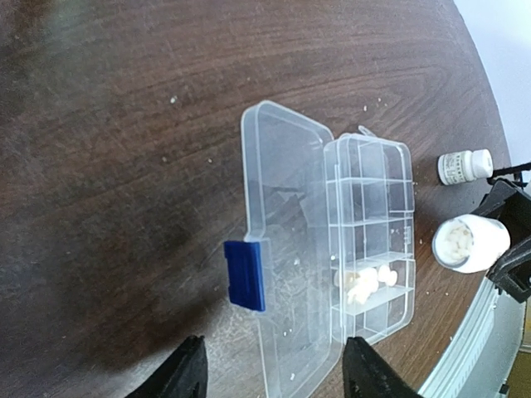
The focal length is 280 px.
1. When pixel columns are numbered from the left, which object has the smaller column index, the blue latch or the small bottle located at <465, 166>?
the blue latch
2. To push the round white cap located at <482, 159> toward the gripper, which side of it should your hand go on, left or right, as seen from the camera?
right
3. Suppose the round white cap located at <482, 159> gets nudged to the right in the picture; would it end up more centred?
no
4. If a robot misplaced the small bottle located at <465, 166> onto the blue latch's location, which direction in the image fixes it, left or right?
right
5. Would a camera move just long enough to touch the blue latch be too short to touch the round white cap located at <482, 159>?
yes
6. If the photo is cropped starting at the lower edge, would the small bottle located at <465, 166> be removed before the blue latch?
no
